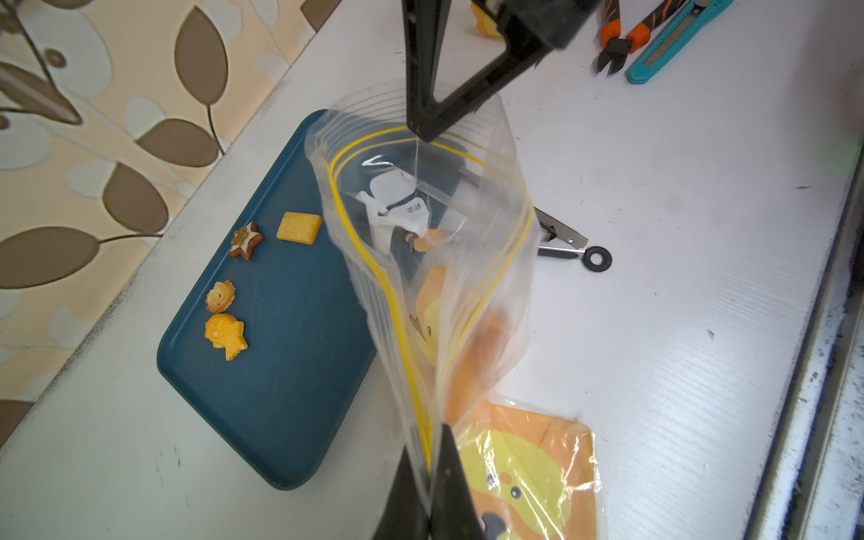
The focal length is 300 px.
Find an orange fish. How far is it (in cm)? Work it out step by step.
Location: (223, 329)
Edge pixels: (213, 315), (240, 351)
Apparent size = √((240 - 213)² + (351 - 315)²) = 45 px
True size ≈ 5.2 cm
Depth = focal length × true size / apparent size = 300 × 5.2 / 45 = 34.7 cm
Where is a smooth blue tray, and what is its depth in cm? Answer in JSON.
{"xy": [274, 398], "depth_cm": 31.1}
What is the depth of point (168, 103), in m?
0.436
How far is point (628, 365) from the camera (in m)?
0.240
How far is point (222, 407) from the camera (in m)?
0.325
